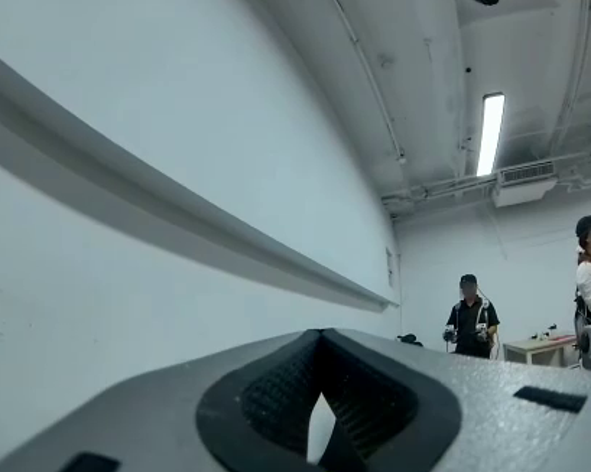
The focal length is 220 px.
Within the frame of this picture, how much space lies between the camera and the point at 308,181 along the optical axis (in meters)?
1.310

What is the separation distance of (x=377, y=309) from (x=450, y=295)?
145.8 centimetres

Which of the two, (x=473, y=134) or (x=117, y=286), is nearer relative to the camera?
(x=117, y=286)

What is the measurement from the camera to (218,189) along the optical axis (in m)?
0.736

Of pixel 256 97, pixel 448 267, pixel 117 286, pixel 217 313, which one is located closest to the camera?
pixel 117 286

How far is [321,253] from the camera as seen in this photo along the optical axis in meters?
1.290

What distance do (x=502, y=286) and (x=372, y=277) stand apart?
2.497 metres

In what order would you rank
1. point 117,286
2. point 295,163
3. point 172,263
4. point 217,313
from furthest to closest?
point 295,163 → point 217,313 → point 172,263 → point 117,286

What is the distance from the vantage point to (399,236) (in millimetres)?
3794

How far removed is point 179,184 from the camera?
0.612m

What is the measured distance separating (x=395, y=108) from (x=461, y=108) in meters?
0.758

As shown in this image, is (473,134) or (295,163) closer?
(295,163)

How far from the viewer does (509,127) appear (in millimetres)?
1996

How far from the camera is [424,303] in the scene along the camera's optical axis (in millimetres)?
3168

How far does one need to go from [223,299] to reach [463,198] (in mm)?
4203

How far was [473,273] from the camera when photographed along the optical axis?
9.406 ft

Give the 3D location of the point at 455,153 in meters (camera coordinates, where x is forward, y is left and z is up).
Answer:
(2.376, -2.156, 1.104)

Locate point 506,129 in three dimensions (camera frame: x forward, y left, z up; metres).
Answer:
(2.036, -2.921, 1.474)

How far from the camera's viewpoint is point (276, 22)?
4.281 feet

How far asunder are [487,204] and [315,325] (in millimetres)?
3809

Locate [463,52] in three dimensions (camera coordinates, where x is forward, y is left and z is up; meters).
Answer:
(1.415, -1.684, 1.879)

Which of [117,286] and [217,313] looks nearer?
[117,286]

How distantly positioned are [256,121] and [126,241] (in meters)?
0.750
